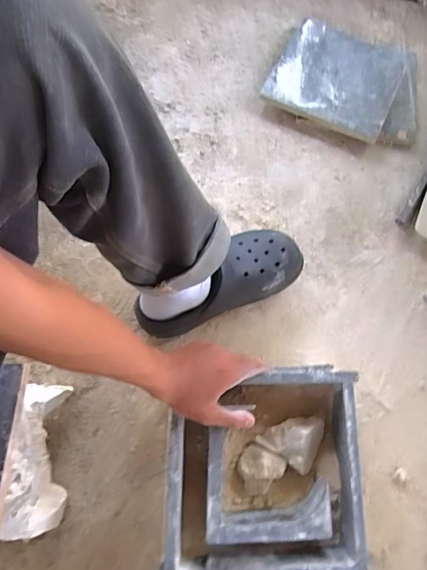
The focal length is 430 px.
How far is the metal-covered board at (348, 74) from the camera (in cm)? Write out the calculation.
Edge pixels: (267, 75), (416, 125)
Real size ≈ 33.0 cm
Size in the image = sqrt((416 - 267)^2 + (125 - 75)^2) = 157 px
Depth = focal length * real size / size in the image = 430 * 33.0 / 157 = 90.4 cm
